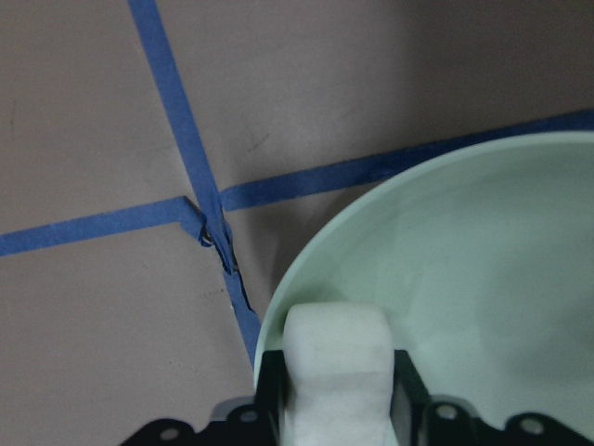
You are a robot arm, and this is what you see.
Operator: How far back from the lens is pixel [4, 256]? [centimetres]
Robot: 19.5
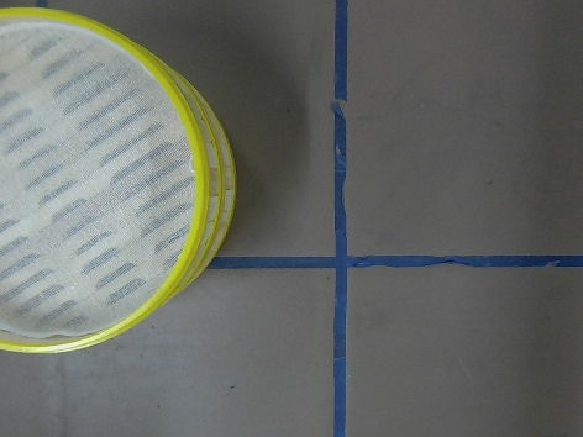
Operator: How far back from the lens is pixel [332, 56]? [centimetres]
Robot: 47.0
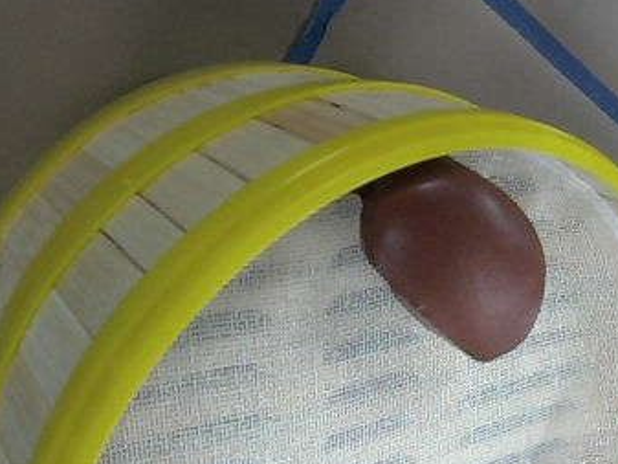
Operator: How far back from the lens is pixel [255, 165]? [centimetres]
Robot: 19.4
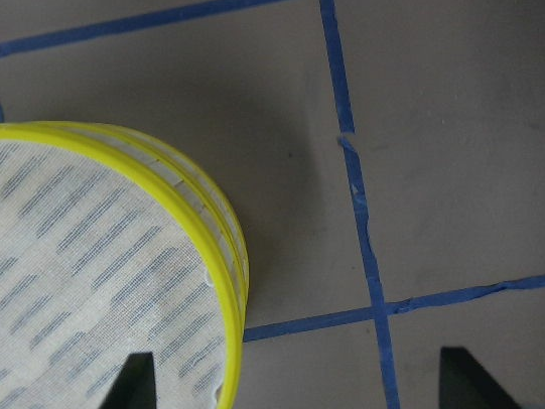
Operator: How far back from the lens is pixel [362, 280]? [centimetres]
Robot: 34.7
